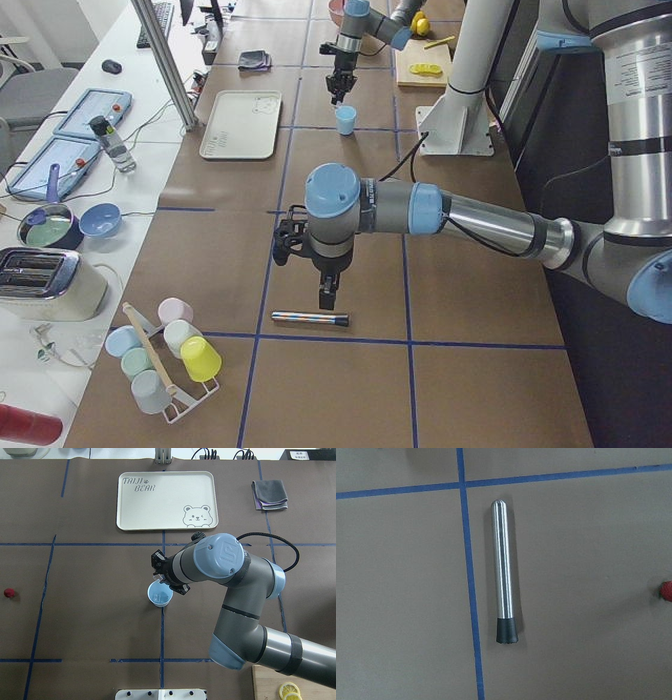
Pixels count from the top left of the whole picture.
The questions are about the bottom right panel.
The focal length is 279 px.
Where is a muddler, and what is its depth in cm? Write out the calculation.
Position in the image: (504, 576)
Edge pixels: (501, 499), (507, 643)
Span in the image = √((507 - 501)² + (643 - 499)²) = 144 px
True span ≈ 20.6 cm
Distance from the camera = focal length × true span / span in the image = 279 × 20.6 / 144 = 39.9 cm
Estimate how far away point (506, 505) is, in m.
0.42
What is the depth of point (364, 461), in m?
0.42
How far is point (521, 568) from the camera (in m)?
0.42
